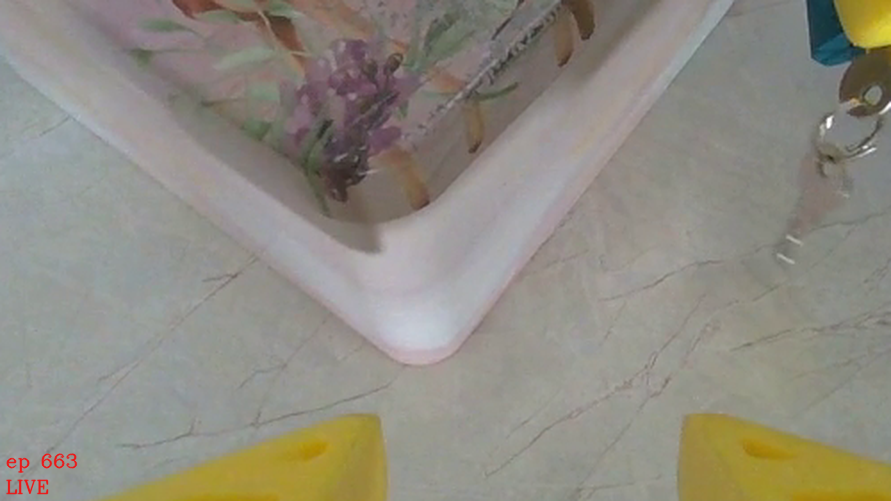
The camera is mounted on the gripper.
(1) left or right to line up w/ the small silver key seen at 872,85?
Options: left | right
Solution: right
